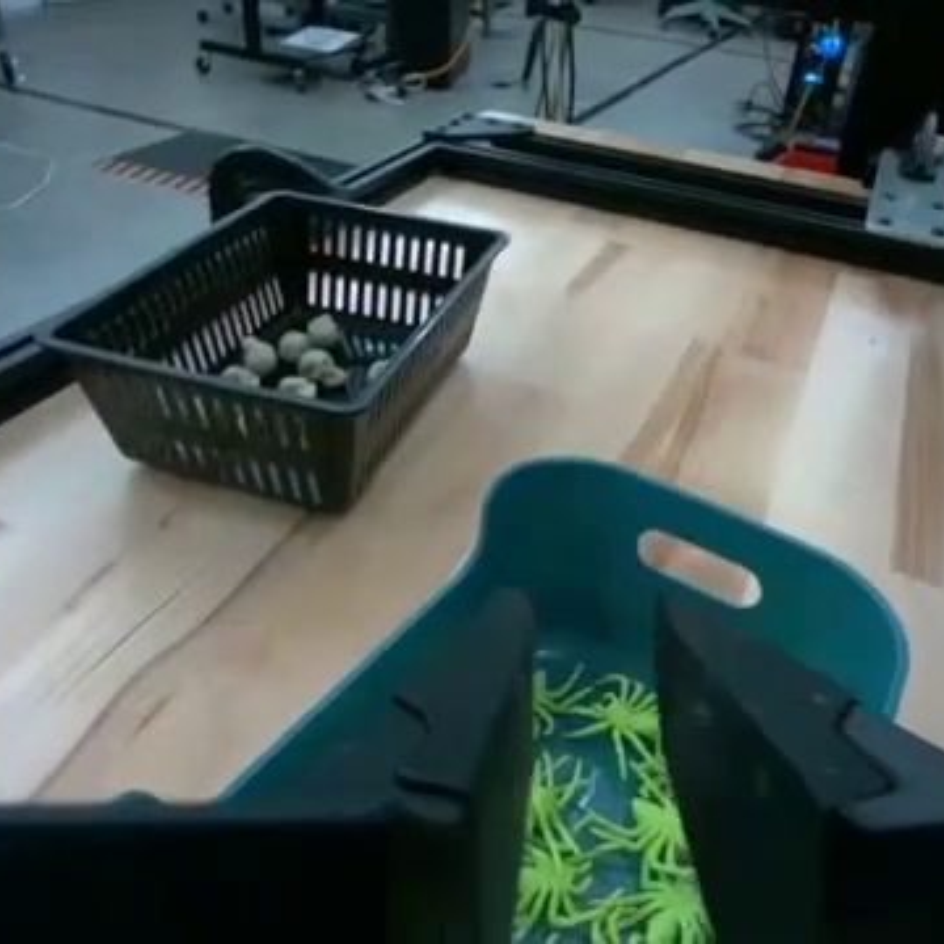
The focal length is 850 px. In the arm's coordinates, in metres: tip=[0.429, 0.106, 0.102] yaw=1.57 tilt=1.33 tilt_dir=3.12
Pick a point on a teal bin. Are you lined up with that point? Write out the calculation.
Teal bin: pixel (722, 525)
Spot straight below the gripper: below the picture
Gap right in the picture ≈ 0.043 m
Gap up in the picture ≈ 0.087 m
Picture right, in the arm's axes = (cos(yaw), sin(yaw)) = (cos(1.57), sin(1.57)) = (0.001, 1.000)
Picture up, in the arm's axes = (-sin(yaw), cos(yaw)) = (-1.000, 0.001)
Move = gap right × picture right + gap up × picture up = 0.043 × (0.001, 1.000) + 0.087 × (-1.000, 0.001) = (-0.087, 0.043) m
New position = tip + move = (0.429, 0.106) + (-0.087, 0.043) = (0.342, 0.149) m
Distance to move = √((-0.087)² + 0.043²) = 0.097 m
Lined up (within 0.02 m)? 0.097 ≥ 0.02, so no
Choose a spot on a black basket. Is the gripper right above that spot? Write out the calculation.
Black basket: pixel (287, 347)
Spot straight below the gripper: below the picture
Gap right in the picture ≈ -0.101 m
Gap up in the picture ≈ 0.243 m
Picture right, in the arm's axes = (cos(yaw), sin(yaw)) = (cos(1.57), sin(1.57)) = (0.001, 1.000)
Picture up, in the arm's axes = (-sin(yaw), cos(yaw)) = (-1.000, 0.001)
Move = gap right × picture right + gap up × picture up = -0.101 × (0.001, 1.000) + 0.243 × (-1.000, 0.001) = (-0.243, -0.101) m
New position = tip + move = (0.429, 0.106) + (-0.243, -0.101) = (0.186, 0.005) m
Distance to move = √((-0.243)² + (-0.101)²) = 0.263 m
Lined up (within 0.02 m)? 0.263 ≥ 0.02, so no
